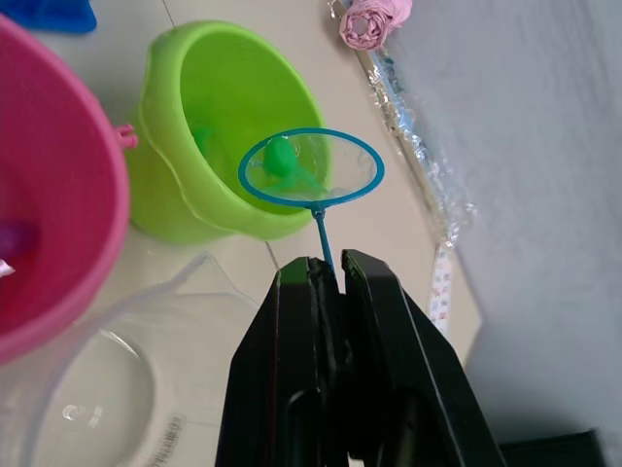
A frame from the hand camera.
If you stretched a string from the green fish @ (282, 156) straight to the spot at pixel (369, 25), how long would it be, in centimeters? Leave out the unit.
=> 39.5
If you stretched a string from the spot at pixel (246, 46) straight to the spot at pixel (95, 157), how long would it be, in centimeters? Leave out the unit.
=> 10.7
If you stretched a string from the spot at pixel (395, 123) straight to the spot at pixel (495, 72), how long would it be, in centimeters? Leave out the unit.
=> 17.0
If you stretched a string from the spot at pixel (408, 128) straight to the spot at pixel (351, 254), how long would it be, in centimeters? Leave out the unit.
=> 53.2
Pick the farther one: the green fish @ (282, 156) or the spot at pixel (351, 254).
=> green fish @ (282, 156)
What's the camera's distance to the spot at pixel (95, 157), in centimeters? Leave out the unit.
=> 15.7
